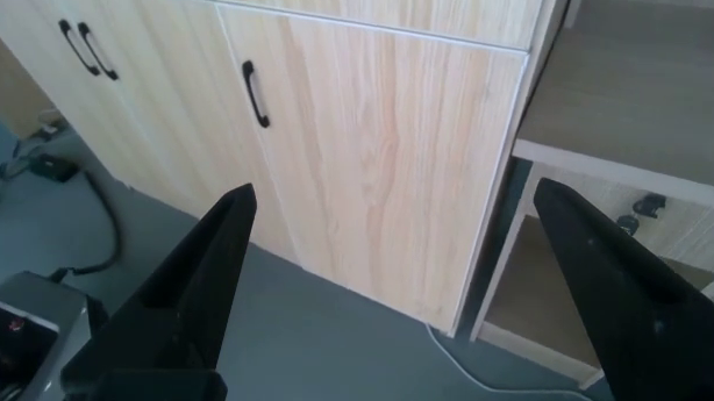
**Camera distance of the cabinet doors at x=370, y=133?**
0.568m.

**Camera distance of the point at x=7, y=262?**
1.157m.

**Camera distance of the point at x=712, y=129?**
0.458m.

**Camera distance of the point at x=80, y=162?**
1.379m.

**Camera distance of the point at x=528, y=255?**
0.962m.

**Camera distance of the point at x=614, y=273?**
0.089m.

